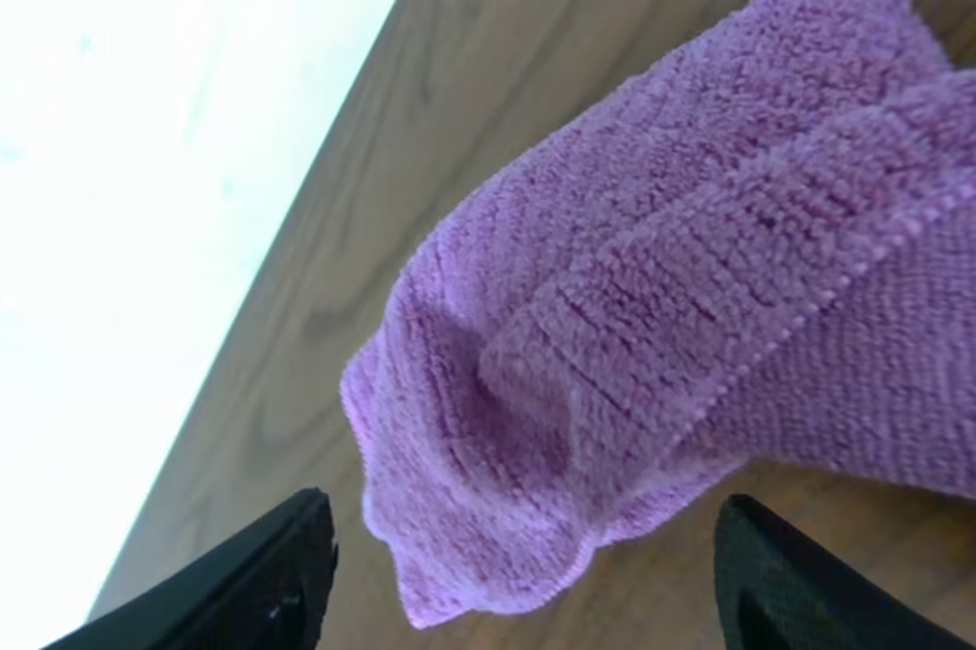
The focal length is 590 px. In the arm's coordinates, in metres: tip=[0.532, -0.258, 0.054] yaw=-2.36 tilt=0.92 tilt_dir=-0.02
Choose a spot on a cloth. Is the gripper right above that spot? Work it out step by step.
Cloth: pixel (772, 272)
Spot straight below the gripper: (596, 524)
Gap right in the picture ≈ 0.037 m
Gap up in the picture ≈ 0.040 m
Picture right, in the arm's axes = (cos(yaw), sin(yaw)) = (cos(-2.36), sin(-2.36)) = (-0.710, -0.704)
Picture up, in the arm's axes = (-sin(yaw), cos(yaw)) = (0.704, -0.710)
Move = gap right × picture right + gap up × picture up = 0.037 × (-0.710, -0.704) + 0.040 × (0.704, -0.710) = (0.002, -0.054) m
Goal = tip + move = (0.532, -0.258) + (0.002, -0.054) = (0.534, -0.312) m
Distance to move = √(0.002² + (-0.054)²) = 0.054 m
Lined up (within 0.02 m)? 0.054 ≥ 0.02, so no
